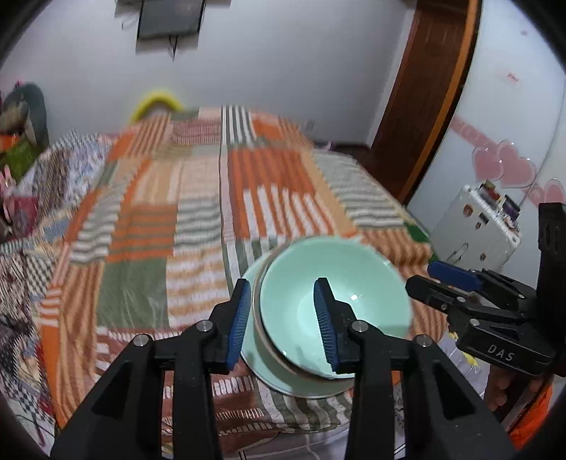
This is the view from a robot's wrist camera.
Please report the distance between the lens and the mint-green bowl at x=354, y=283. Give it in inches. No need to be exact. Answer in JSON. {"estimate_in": 9}
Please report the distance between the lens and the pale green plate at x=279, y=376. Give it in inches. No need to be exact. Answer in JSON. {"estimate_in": 7}
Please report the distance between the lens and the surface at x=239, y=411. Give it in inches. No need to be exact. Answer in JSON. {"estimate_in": 6}
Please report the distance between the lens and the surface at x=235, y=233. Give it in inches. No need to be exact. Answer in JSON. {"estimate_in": 12}
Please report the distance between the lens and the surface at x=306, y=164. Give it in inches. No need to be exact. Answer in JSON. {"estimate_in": 19}
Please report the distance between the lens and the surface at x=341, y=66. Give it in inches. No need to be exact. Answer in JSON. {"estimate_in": 57}
